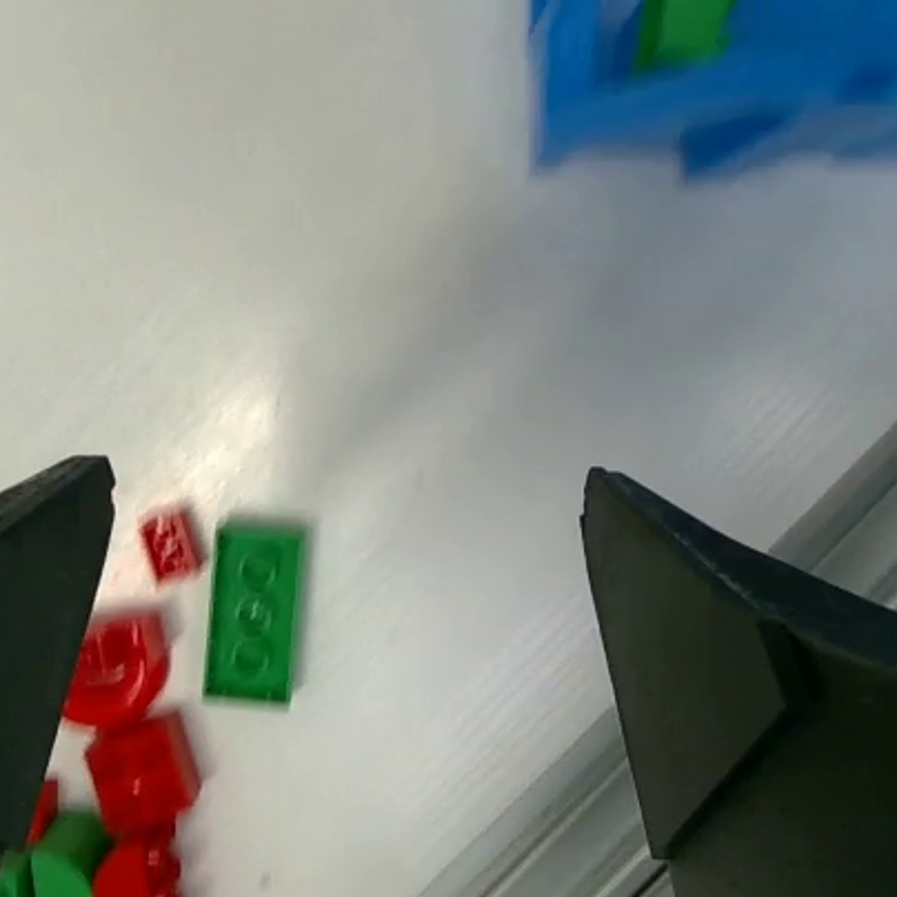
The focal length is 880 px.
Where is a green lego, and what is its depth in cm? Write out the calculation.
Position in the image: (256, 596)
Edges: (246, 698), (262, 525)
Span in the image = sqrt((262 - 246)^2 + (698 - 525)^2) = 174 px
True span: about 6.2 cm
Distance from the camera = focal length * true span / span in the image = 880 * 6.2 / 174 = 31.4 cm
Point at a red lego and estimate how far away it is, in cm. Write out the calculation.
Position in the image: (123, 667)
Edges: (104, 726), (138, 616)
Span in the image = sqrt((138 - 104)^2 + (726 - 616)^2) = 115 px
True span: about 4.1 cm
Distance from the camera = focal length * true span / span in the image = 880 * 4.1 / 115 = 31.4 cm
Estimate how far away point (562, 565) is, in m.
0.318
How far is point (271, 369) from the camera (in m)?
0.316
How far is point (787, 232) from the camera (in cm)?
31.2
